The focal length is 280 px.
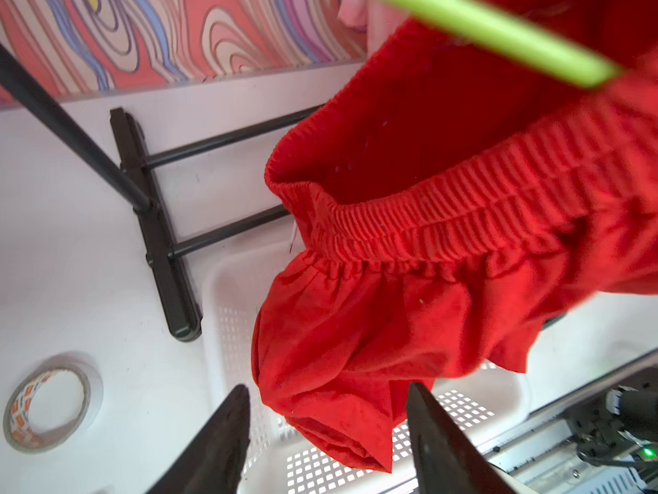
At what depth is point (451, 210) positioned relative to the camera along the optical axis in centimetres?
9.9

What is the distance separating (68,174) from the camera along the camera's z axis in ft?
1.51

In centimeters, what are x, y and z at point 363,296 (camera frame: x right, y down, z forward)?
(1.8, 2.3, 14.2)

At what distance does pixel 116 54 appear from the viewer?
500 mm

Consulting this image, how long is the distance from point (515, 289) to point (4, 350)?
57.8 centimetres

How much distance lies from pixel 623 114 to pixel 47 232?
0.62 meters

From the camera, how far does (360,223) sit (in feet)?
0.40

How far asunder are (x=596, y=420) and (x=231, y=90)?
82.3 cm

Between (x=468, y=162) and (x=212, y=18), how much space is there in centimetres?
61.3

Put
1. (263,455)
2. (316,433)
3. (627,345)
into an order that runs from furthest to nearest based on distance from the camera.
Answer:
(627,345) → (263,455) → (316,433)

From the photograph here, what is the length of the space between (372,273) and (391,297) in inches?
0.55

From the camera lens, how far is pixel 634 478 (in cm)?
40.6

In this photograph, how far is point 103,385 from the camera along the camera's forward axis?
0.37 meters

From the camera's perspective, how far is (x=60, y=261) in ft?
1.36

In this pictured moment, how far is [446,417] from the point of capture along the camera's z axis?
3.06 inches

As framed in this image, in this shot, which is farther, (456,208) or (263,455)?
(263,455)

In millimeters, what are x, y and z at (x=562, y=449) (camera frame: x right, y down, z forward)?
(339, 275, 408)

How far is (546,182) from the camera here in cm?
8.1

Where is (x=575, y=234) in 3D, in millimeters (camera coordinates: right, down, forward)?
(82, -4, 93)

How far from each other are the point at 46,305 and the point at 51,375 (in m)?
0.09

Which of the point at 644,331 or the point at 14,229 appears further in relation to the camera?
the point at 644,331

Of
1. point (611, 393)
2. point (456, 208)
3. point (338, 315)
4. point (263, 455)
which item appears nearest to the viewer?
point (456, 208)

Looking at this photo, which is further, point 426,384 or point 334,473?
point 334,473
